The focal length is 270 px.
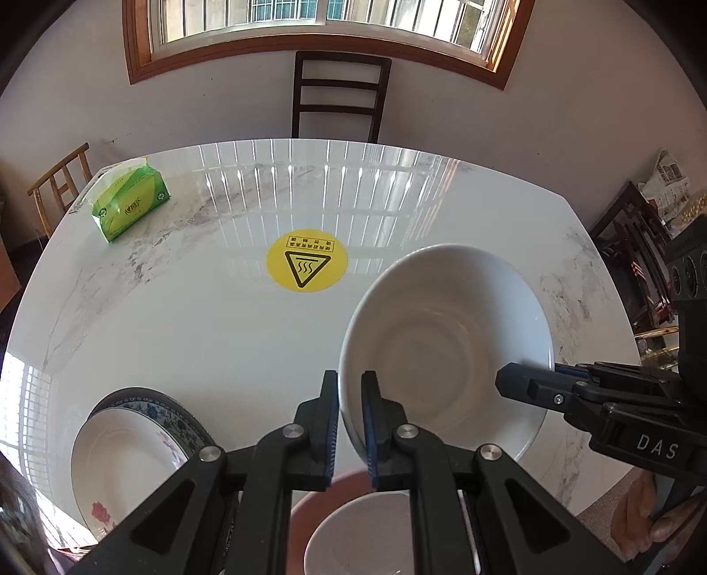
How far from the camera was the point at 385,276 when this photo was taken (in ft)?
0.402

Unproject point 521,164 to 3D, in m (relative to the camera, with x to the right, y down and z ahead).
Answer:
(0.908, -0.744, 1.074)

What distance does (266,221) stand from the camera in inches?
13.88

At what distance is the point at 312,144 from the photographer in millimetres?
474

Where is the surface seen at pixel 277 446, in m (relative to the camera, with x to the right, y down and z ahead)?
(-0.021, 0.041, 0.070)

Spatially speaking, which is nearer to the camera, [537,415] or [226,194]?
[537,415]

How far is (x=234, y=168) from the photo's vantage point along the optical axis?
413 mm

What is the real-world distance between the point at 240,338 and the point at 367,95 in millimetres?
1021

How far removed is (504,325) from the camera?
142 mm

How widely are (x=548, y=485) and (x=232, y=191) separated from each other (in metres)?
0.617

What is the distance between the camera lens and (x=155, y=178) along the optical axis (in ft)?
1.028

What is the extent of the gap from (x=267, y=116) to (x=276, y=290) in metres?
0.939

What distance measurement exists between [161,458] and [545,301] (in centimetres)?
53.3

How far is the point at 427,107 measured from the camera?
85.9 cm

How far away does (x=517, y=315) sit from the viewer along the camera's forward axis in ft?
0.441

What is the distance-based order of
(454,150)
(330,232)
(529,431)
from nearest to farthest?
(529,431)
(330,232)
(454,150)

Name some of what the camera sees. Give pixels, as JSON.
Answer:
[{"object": "wood-framed window", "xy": [327, 26]}]
